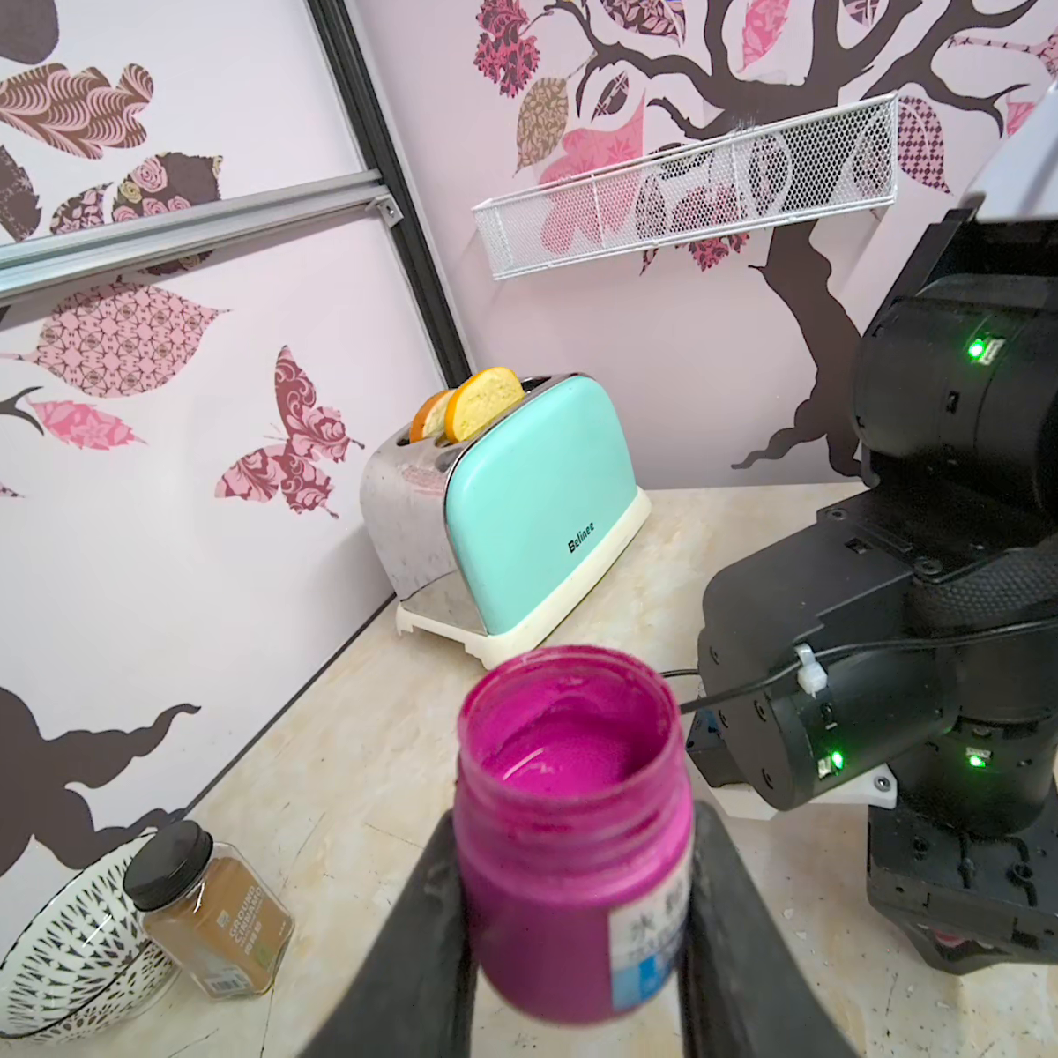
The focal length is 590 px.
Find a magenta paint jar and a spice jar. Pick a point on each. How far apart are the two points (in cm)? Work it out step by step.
Magenta paint jar: pixel (575, 813), depth ≈ 6.5 cm
Spice jar: pixel (217, 920), depth ≈ 33.9 cm
Difference across the image ≈ 27.8 cm
Depth difference = 33.9 - 6.5 = 27.4 cm
Straight-line distance = √(difference across the image² + depth difference²) = √(27.8² + 27.4²) = 39.0 cm
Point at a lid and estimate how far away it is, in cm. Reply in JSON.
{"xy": [169, 861], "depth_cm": 33.6}
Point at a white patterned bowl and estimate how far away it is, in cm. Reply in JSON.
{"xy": [81, 972], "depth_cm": 38.8}
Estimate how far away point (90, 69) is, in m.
0.506
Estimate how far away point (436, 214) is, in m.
0.792
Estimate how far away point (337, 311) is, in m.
0.724
